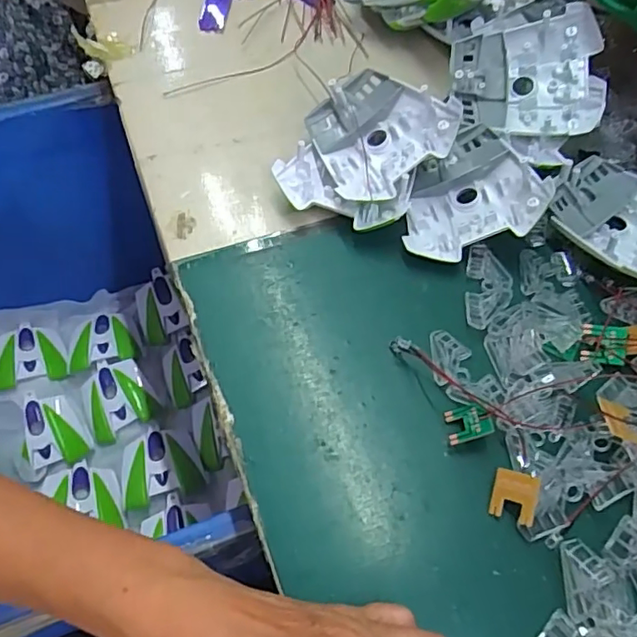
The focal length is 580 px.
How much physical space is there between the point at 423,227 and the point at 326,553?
0.769ft

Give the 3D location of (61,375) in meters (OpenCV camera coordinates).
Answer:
(-0.341, 0.075, 0.772)

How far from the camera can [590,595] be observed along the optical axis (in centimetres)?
28.8

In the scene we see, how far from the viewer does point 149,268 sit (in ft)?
2.643

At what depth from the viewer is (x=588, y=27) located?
0.434 m

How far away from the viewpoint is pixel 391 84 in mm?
443

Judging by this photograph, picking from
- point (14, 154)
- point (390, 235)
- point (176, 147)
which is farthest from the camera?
point (14, 154)

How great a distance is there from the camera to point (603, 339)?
1.190 ft

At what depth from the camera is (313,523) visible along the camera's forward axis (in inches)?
12.48

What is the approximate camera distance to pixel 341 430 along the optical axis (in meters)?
0.345

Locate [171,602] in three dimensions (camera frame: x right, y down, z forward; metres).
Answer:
(-0.061, 0.119, 0.244)

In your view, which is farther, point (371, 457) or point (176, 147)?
point (176, 147)

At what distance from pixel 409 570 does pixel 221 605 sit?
4.20 inches

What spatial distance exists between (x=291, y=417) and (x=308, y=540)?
0.233ft

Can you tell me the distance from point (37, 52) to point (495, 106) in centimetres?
58.0

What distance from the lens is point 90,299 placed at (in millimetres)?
815

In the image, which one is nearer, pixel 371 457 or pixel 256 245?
pixel 371 457

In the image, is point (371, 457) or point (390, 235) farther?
point (390, 235)

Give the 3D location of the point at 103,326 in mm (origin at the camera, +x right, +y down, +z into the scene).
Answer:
(-293, 11, 791)

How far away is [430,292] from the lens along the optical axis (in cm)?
39.9

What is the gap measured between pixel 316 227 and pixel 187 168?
0.118 metres

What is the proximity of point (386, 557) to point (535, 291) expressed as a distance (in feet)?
0.672

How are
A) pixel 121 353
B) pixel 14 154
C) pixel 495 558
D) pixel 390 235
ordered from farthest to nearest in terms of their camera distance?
pixel 121 353
pixel 14 154
pixel 390 235
pixel 495 558
